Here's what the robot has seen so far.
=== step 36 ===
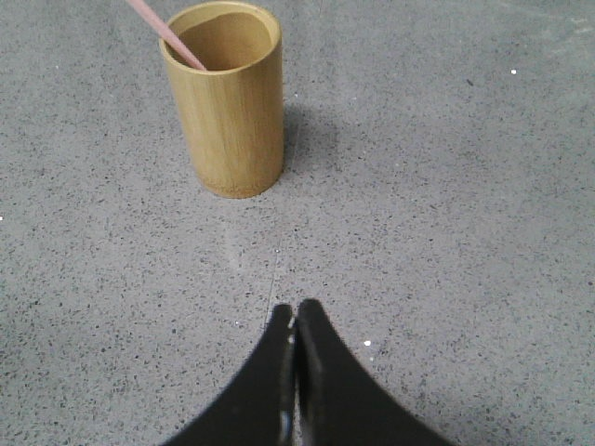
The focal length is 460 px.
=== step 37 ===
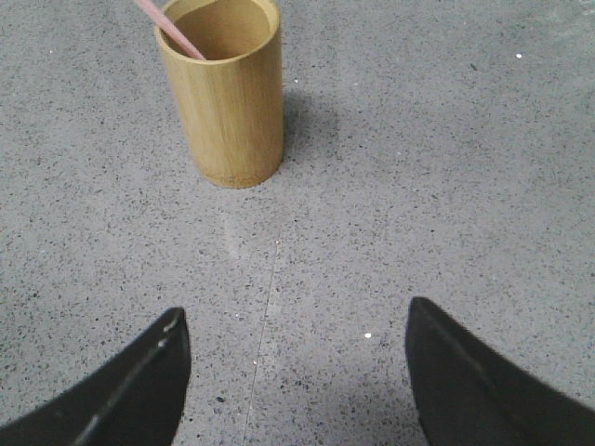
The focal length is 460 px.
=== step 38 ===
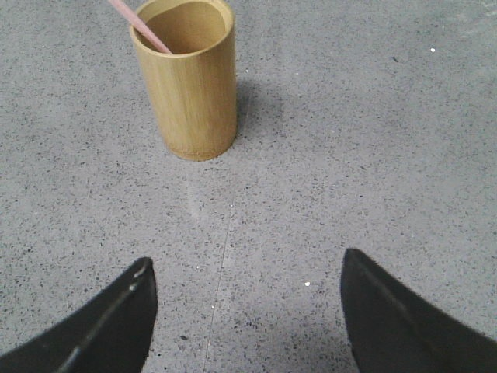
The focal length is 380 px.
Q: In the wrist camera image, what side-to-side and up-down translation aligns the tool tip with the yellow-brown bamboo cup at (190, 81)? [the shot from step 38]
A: 4.7 cm to the left / 3.7 cm up
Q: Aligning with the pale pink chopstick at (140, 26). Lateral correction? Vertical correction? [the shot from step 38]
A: 8.4 cm to the left / 7.5 cm up
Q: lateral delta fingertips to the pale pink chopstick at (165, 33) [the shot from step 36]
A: 8.7 cm to the left
